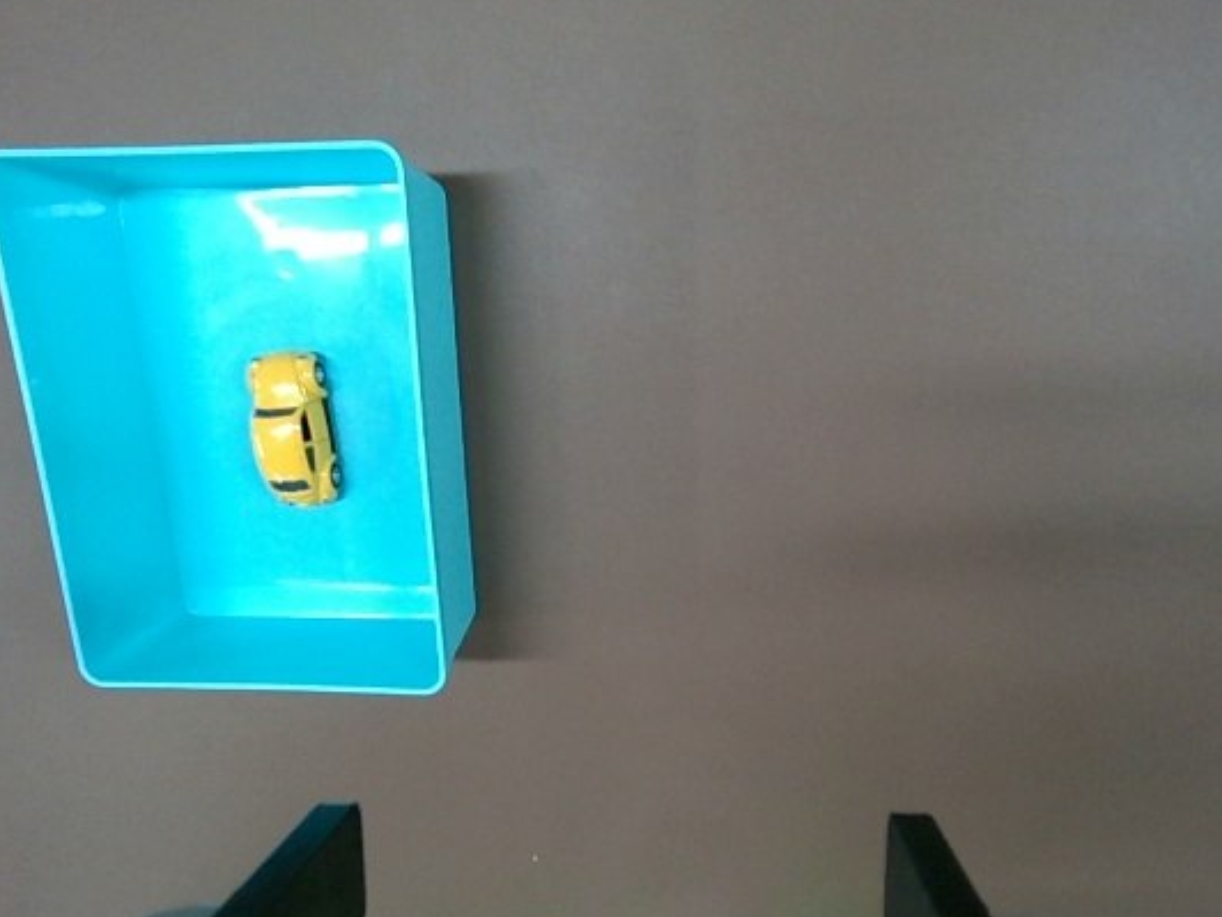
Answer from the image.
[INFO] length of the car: 4.1in
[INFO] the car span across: 1.9in
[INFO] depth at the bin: 22.8in
